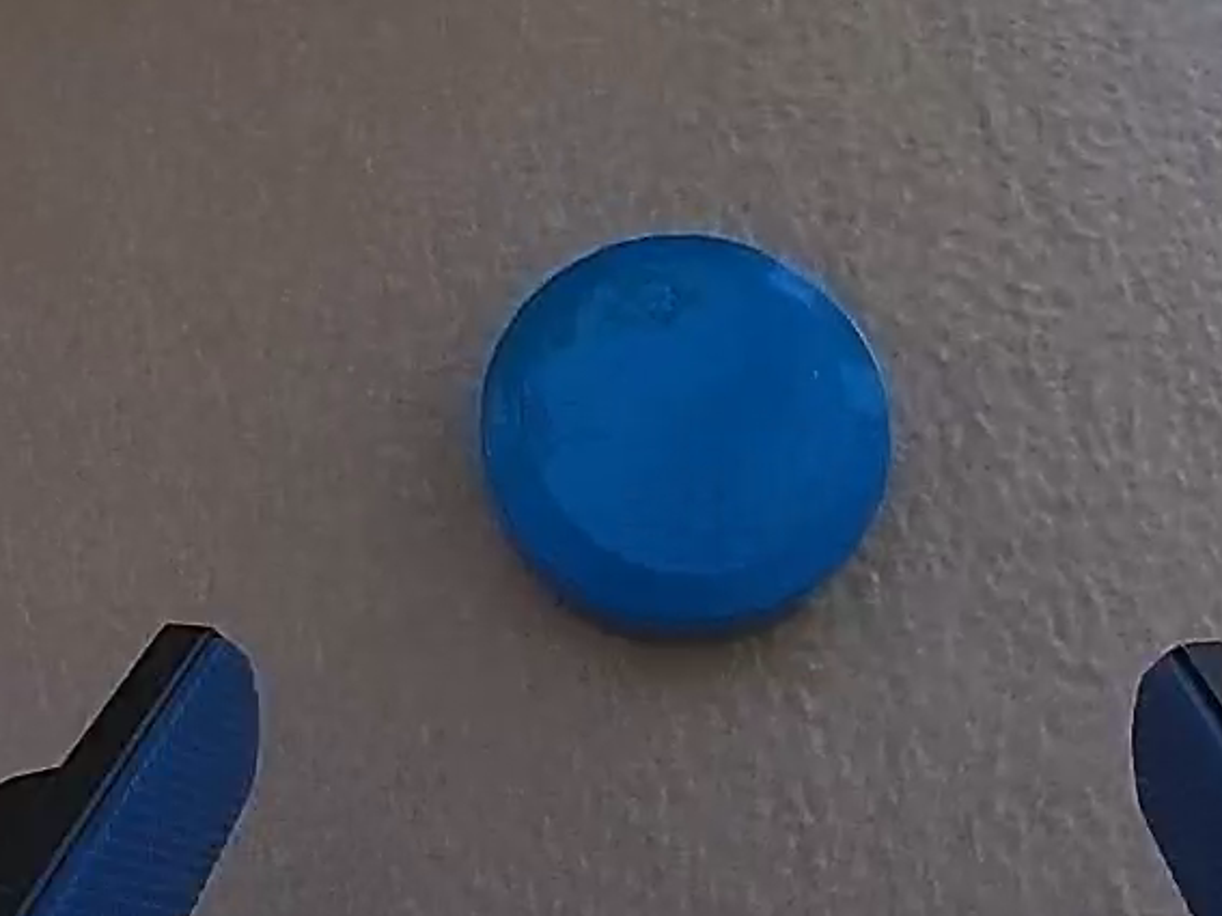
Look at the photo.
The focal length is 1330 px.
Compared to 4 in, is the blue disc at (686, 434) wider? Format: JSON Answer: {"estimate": false}
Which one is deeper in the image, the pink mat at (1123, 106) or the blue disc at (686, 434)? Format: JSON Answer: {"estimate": "pink mat"}
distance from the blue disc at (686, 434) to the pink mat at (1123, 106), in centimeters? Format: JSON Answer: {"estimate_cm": 9.4}
